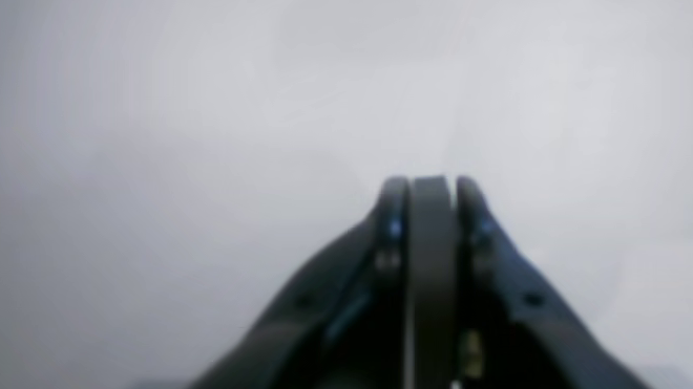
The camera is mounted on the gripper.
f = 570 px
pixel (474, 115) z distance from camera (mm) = 143
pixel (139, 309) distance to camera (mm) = 153
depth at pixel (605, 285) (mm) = 133
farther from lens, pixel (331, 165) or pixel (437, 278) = pixel (331, 165)
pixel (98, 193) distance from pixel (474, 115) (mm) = 98
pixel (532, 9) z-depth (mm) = 142
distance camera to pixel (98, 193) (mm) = 157
